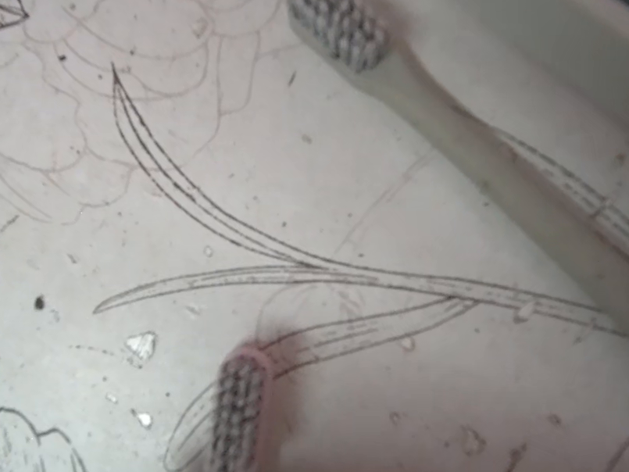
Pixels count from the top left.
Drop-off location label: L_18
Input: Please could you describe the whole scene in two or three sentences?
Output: A pale, slightly worn surface is printed with thin dark outlines of long leaves and fainter flower-like shapes. A greyish toothbrush runs from the top middle toward the right edge, and the head of a pinkish one comes in at the bottom. Part of a plain grey-green object is visible in the top right corner.
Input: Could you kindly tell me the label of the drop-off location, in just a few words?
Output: L_18
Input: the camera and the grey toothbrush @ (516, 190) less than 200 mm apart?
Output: Yes.
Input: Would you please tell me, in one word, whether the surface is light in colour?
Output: Yes
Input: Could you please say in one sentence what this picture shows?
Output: Two toothbrushes, one greyish and one pinkish, lie on a pale surface decorated with line drawings of leaves and flowers.
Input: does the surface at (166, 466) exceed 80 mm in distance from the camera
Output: Yes.
